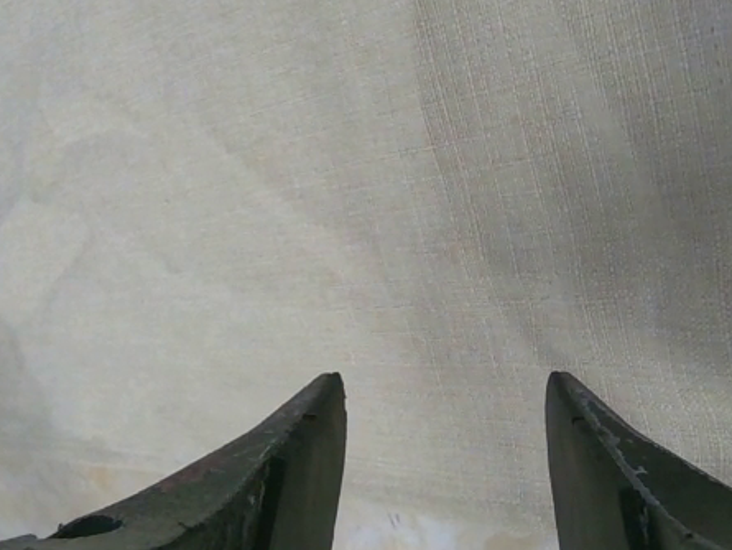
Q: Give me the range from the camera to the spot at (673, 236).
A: approx. 5.9 inches
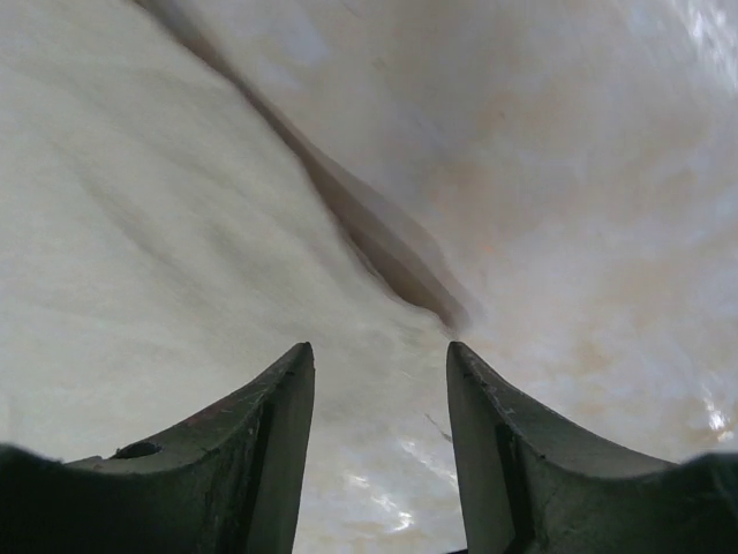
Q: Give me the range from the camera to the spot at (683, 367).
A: approx. 6.8 inches
